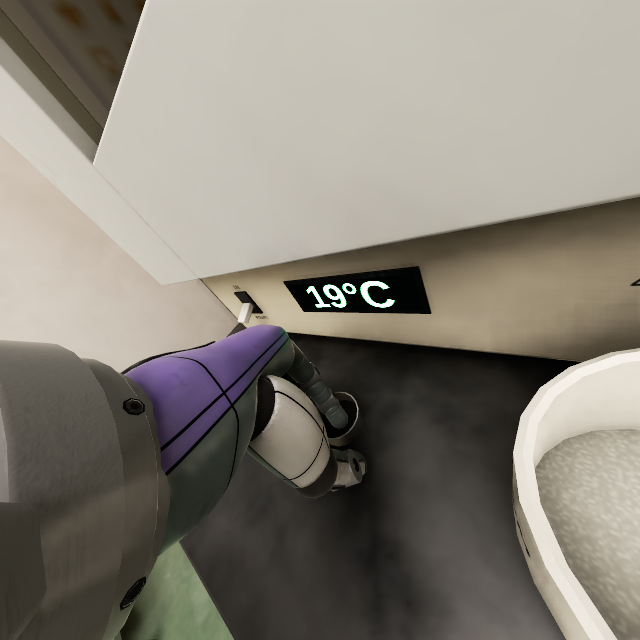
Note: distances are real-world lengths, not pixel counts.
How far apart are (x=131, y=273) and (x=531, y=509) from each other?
1611mm

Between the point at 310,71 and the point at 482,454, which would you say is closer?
the point at 310,71

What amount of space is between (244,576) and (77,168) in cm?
29.1

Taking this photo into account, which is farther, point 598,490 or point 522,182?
point 598,490

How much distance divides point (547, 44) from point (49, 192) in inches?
64.57

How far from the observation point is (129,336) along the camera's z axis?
4.105ft

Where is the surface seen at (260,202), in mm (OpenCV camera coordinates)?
(-27, -53, 108)

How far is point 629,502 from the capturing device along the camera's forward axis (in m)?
0.10

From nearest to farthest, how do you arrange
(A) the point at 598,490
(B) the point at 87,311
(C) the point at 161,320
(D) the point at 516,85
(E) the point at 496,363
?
(D) the point at 516,85 → (A) the point at 598,490 → (E) the point at 496,363 → (B) the point at 87,311 → (C) the point at 161,320

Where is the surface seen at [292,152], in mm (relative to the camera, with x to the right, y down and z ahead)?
(-10, -59, 84)

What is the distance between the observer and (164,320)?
1.37 meters

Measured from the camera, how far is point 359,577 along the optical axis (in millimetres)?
122

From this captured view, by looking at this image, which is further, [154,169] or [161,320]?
[161,320]

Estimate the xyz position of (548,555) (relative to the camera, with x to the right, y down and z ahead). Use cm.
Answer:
(6.2, 6.4, 6.4)

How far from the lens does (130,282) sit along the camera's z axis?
4.090 ft

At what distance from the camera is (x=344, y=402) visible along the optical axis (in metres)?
0.20

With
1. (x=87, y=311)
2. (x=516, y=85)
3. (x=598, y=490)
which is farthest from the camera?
(x=87, y=311)

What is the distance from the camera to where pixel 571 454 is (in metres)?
0.12

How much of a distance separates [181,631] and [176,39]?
5.054 feet

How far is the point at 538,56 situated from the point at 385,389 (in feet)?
0.59

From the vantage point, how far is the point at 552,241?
0.10 metres

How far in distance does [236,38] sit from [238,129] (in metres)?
0.02

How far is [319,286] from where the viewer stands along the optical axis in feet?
0.62
